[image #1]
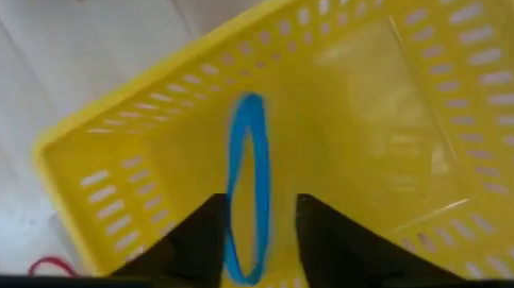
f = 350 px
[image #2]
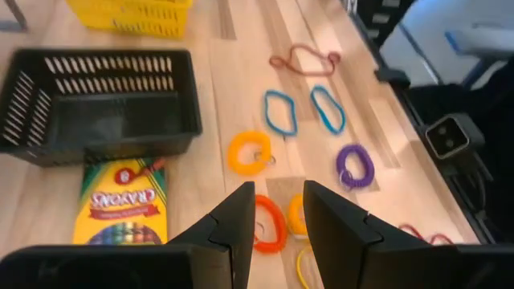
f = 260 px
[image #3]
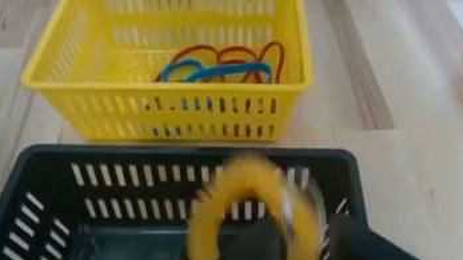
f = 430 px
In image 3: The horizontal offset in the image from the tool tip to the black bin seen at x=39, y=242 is 11.7 cm to the left.
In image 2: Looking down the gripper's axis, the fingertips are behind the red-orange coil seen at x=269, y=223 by 11.5 cm.
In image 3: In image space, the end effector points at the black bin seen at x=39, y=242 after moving down.
